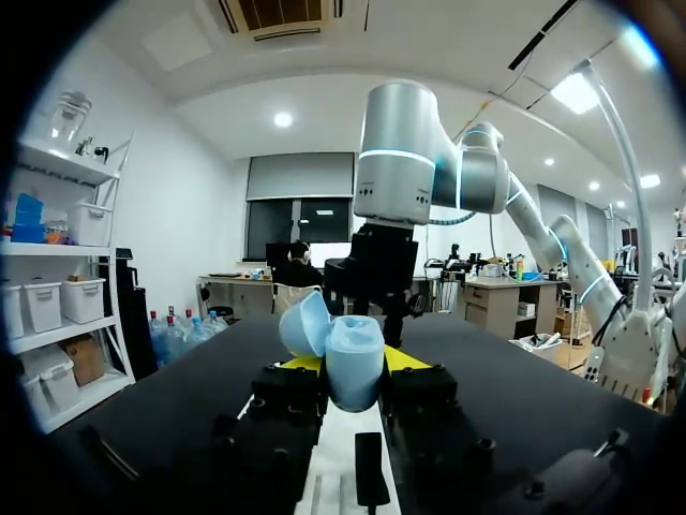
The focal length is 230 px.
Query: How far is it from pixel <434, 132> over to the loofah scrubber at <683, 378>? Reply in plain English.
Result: I don't see any loofah scrubber in this image.
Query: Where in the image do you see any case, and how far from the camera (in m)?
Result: <354, 364>, 0.09 metres
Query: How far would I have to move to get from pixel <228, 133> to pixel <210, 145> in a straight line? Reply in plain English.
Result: As the crow flies, pixel <228, 133> to pixel <210, 145> is 0.36 metres.
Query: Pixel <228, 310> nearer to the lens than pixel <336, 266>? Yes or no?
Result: no
